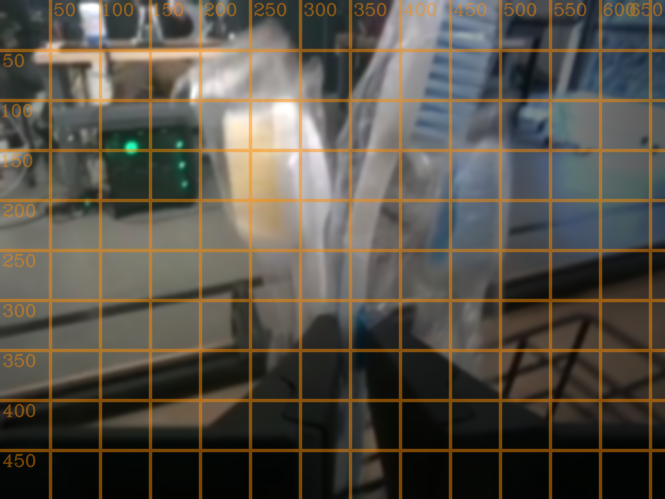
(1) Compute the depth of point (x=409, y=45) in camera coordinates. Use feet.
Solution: 0.3ft.
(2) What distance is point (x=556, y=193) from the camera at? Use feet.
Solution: 10.1ft.
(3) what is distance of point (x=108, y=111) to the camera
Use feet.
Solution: 8.0ft.
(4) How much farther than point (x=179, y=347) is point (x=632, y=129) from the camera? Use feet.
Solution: 8.7ft.
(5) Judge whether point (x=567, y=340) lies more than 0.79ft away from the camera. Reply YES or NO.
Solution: YES.
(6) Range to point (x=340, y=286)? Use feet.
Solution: 0.3ft.
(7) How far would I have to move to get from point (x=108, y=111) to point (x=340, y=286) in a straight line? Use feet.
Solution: 9.1ft.
